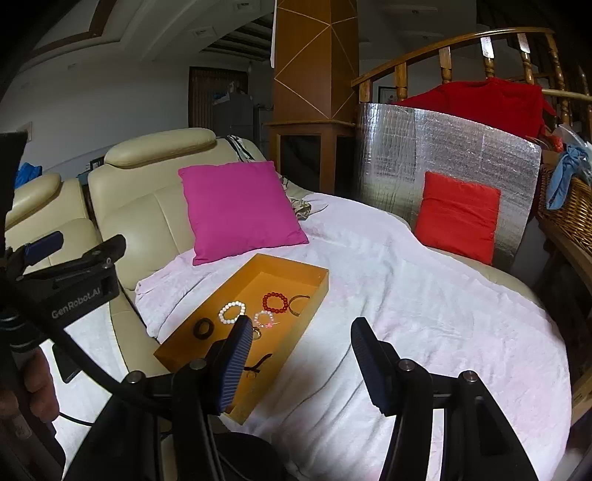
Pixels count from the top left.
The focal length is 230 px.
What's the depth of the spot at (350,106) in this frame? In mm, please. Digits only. 1053
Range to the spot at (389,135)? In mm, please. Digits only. 1003
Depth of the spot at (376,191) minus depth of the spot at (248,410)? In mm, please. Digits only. 911
